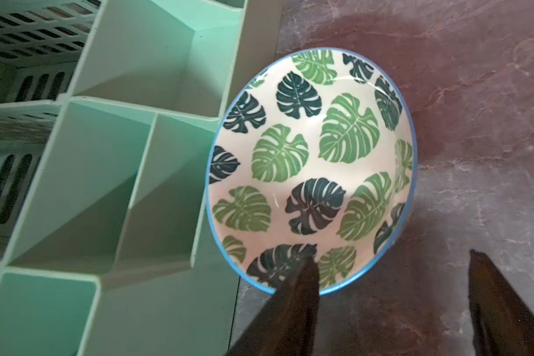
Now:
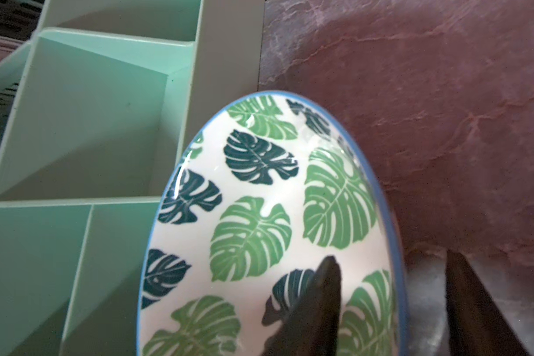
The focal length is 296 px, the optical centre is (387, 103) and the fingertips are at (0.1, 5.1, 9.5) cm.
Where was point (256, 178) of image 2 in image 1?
[289, 112]
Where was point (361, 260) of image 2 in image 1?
[364, 168]
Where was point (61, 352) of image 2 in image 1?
[130, 213]
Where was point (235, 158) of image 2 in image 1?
[282, 92]
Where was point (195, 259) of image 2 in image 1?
[243, 159]
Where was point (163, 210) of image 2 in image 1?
[227, 120]
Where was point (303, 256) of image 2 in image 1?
[317, 170]
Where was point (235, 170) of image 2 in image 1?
[279, 102]
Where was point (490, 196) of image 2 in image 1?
[447, 134]
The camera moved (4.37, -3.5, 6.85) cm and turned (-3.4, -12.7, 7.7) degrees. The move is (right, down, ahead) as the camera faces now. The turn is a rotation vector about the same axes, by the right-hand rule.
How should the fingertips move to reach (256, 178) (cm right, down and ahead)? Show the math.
Same point in image 1: (289, 112)
Lens distortion: small
Without the rotation = (289, 112) rotated by (3.4, 12.7, -7.7) degrees = (359, 103)
Shift in x = 359 - 256 = 103 px
Pixels from centre = 359 - 387 = -28 px
Depth = (focal length * move right - pixels from centre * move ahead) / shift = (296 * 4.37 - (-28) * 6.85) / 103 = (1293.52 - (-191.8)) / 103 = 1485.32 / 103 = 14.4 cm
Right of the camera ~ -6.4 cm
Down from the camera ~ 3.4 cm
Offset = (right, down, depth) - fingertips = (-6.4, 3.4, 14.4) - (0.1, 5.1, 9.5) = (-6.5, -1.7, 4.9) cm
Between the fingers? no
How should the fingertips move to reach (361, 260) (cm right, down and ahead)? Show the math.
Same point in image 1: (364, 168)
Lens distortion: small
Without the rotation = (364, 168) rotated by (3.4, 12.7, -7.7) degrees = (437, 148)
Shift in y = 148 - 260 = -112 px
Pixels from centre = 148 - 103 = 45 px
Depth = (focal length * move down - pixels from centre * move ahead) / shift = (296 * (-3.5) - 45 * 6.85) / (-112) = (-1036 - 308.25) / (-112) = -1344.25 / (-112) = 12.0 cm
Right of the camera ~ -1.1 cm
Down from the camera ~ 6.0 cm
Offset = (right, down, depth) - fingertips = (-1.1, 6.0, 12.0) - (0.1, 5.1, 9.5) = (-1.2, 0.9, 2.5) cm
Between the fingers? no
